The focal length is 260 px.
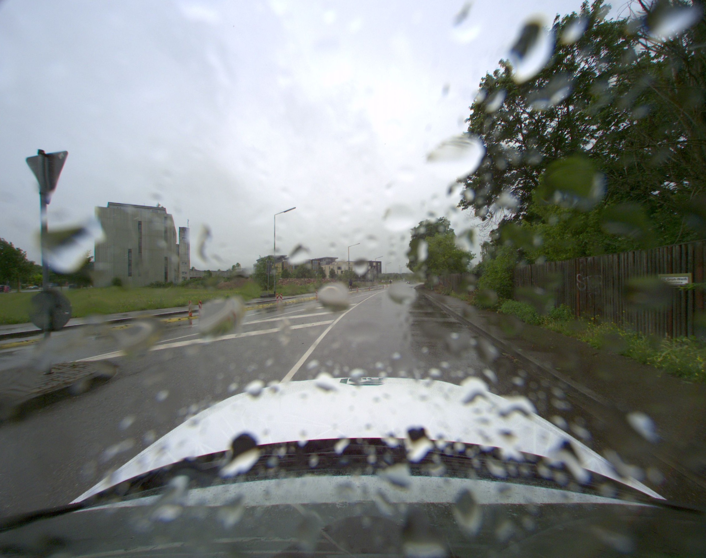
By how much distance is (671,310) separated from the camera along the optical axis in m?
4.88

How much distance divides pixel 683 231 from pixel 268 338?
926 cm

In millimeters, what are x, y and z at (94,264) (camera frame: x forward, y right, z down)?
(74519, -74329, -3498)

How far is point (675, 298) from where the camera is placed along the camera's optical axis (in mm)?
4809

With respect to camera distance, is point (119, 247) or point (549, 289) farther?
point (119, 247)

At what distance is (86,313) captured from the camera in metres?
12.5

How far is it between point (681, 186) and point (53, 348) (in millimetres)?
11624

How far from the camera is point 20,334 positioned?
8.59 meters

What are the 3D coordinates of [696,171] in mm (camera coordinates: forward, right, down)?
(5403, 6923, -2131)

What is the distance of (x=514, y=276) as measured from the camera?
11.8 metres

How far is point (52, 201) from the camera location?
393 centimetres

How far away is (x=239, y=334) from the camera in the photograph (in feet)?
23.7

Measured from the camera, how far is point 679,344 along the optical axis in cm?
412

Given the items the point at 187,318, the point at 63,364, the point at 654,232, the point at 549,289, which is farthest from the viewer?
the point at 187,318

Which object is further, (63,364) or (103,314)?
(103,314)

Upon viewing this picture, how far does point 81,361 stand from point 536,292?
12.5m

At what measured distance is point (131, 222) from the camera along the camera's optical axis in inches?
3114

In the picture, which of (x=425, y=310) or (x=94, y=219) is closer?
(x=425, y=310)

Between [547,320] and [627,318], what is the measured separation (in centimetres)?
218

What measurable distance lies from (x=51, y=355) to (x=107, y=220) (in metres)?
101

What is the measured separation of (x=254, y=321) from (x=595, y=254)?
10.7 metres

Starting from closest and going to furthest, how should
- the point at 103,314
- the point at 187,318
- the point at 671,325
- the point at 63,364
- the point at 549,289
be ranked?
the point at 63,364
the point at 671,325
the point at 549,289
the point at 187,318
the point at 103,314

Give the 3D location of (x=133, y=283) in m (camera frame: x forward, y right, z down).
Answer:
(79.09, -67.13, 1.68)
